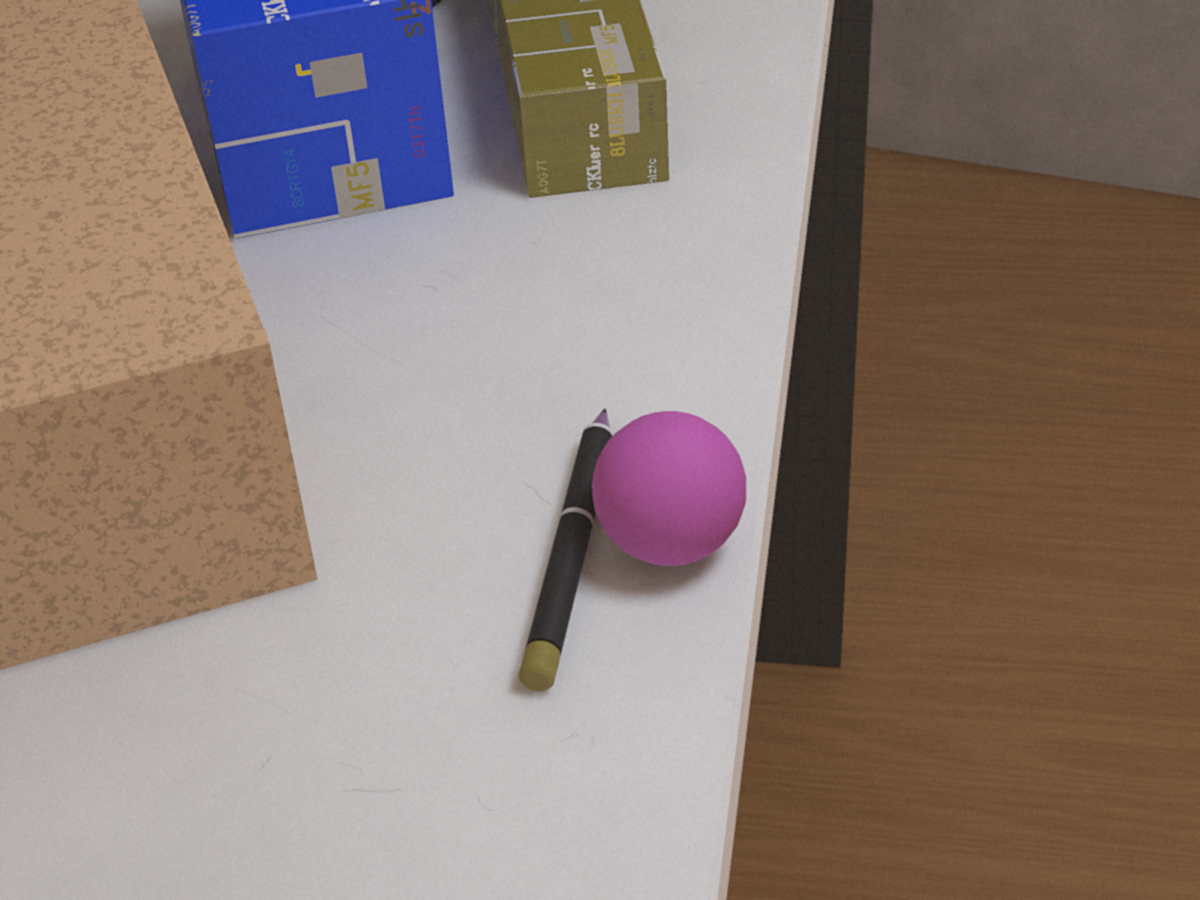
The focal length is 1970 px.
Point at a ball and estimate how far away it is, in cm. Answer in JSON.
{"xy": [669, 488], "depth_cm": 48.8}
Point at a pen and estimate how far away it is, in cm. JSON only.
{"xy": [564, 563], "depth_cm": 50.4}
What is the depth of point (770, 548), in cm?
134.0
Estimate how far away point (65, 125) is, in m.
0.54
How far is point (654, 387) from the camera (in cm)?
56.9
